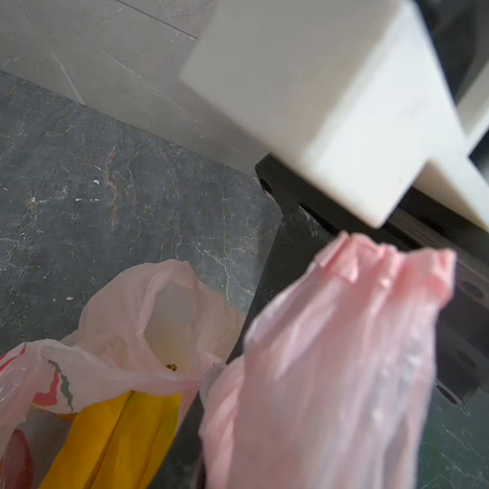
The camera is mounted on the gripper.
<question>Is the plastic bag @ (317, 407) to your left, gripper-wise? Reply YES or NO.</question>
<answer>NO</answer>
